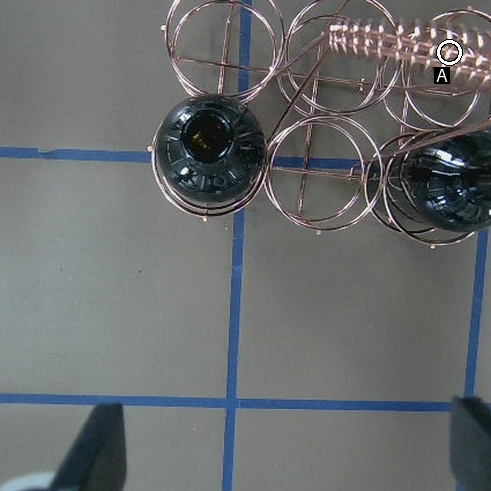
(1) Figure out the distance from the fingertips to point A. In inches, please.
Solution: 5
